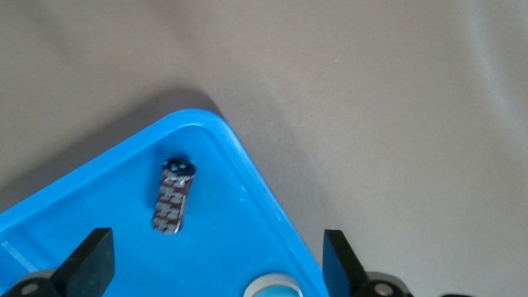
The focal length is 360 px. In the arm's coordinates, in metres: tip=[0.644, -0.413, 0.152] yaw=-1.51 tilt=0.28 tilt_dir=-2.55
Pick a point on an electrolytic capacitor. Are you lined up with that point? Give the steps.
Electrolytic capacitor: pixel (177, 175)
Going straight down, the gripper lands at: (202, 128)
Error right in the image ≈ -0.023 m
Error up in the image ≈ -0.030 m
Image right, in the arm's axes = (cos(yaw), sin(yaw)) = (cos(-1.51), sin(-1.51)) = (0.061, -0.998)
Image up, in the arm's axes = (-sin(yaw), cos(yaw)) = (0.998, 0.061)
Move = error right × image right + error up × image up = -0.023 × (0.061, -0.998) + (-0.030) × (0.998, 0.061) = (-0.031, 0.021) m
Target = tip + move = (0.644, -0.413) + (-0.031, 0.021) = (0.613, -0.392) m
Distance to move = √((-0.031)² + 0.021²) = 0.037 m
Lined up (within 0.02 m)? 0.037 ≥ 0.02, so no
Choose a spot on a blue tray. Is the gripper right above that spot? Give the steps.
Blue tray: pixel (184, 280)
Going straight down, the gripper lands at: (202, 128)
Error right in the image ≈ -0.028 m
Error up in the image ≈ -0.169 m
Image right, in the arm's axes = (cos(yaw), sin(yaw)) = (cos(-1.51), sin(-1.51)) = (0.061, -0.998)
Image up, in the arm's axes = (-sin(yaw), cos(yaw)) = (0.998, 0.061)
Move = error right × image right + error up × image up = -0.028 × (0.061, -0.998) + (-0.169) × (0.998, 0.061) = (-0.170, 0.018) m
Target = tip + move = (0.644, -0.413) + (-0.170, 0.018) = (0.474, -0.395) m
Distance to move = √((-0.170)² + 0.018²) = 0.171 m
Lined up (within 0.02 m)? 0.171 ≥ 0.02, so no
